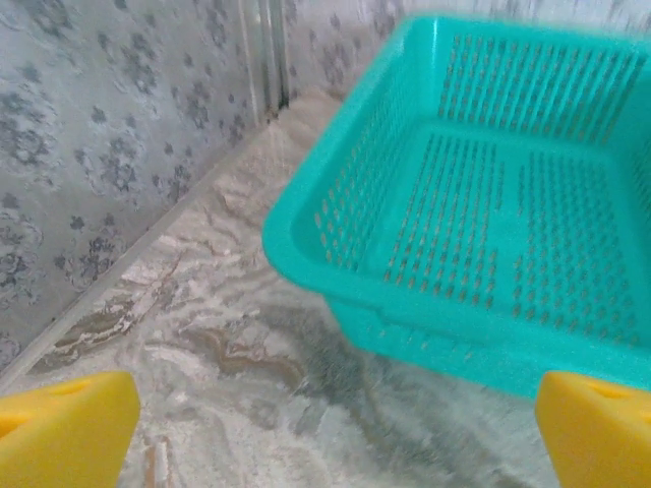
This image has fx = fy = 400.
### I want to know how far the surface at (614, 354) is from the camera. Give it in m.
0.133 m

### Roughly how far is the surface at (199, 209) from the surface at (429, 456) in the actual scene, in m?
0.257 m

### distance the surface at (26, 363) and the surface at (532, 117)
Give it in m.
0.464 m

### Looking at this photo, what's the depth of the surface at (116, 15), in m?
0.298 m

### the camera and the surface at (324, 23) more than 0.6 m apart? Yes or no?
no

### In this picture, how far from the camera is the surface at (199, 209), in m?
0.345 m

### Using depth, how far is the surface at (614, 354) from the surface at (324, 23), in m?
0.439 m

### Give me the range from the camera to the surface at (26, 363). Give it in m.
0.247 m

